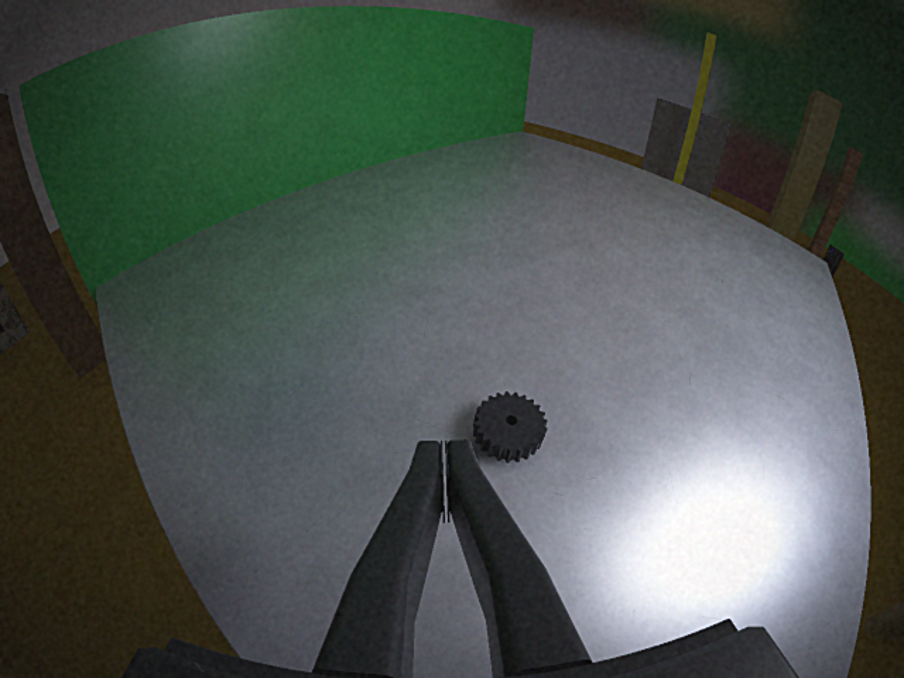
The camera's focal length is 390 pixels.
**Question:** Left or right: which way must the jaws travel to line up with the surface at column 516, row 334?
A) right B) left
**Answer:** A)

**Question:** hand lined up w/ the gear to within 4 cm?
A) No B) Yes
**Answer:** A)

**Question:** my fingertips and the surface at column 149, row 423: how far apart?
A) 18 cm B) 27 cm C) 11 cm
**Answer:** B)

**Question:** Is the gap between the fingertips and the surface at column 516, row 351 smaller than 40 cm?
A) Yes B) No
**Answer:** A)

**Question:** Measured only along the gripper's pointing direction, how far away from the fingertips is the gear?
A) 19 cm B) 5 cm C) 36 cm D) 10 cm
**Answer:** D)

